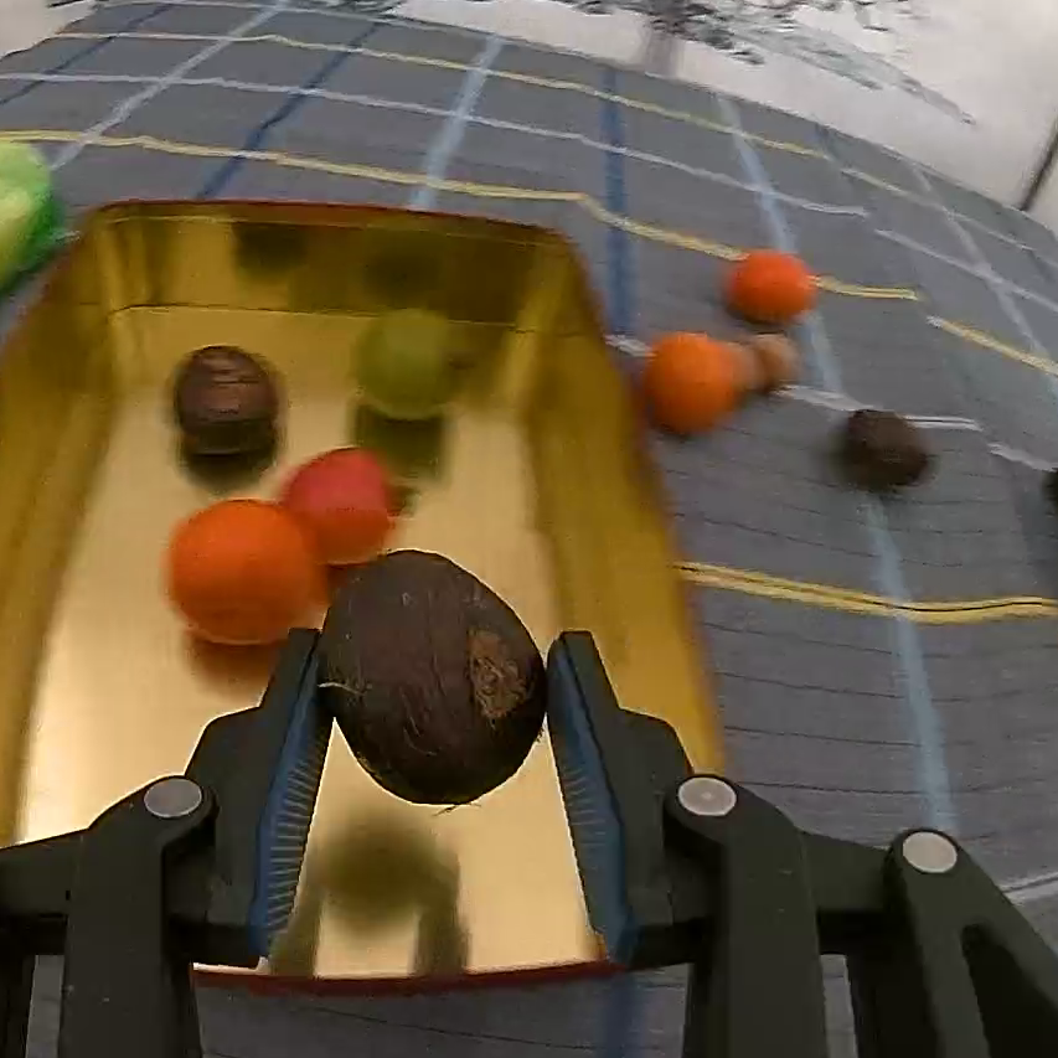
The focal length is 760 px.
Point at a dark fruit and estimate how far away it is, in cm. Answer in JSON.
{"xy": [226, 396], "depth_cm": 22.7}
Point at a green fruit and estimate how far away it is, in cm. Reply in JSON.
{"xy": [406, 361], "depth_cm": 23.9}
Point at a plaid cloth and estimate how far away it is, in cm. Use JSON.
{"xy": [881, 721], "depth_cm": 20.0}
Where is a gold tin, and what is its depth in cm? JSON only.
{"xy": [605, 411], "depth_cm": 22.5}
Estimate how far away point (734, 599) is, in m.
0.227
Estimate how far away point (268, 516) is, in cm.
18.2
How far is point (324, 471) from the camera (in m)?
0.203
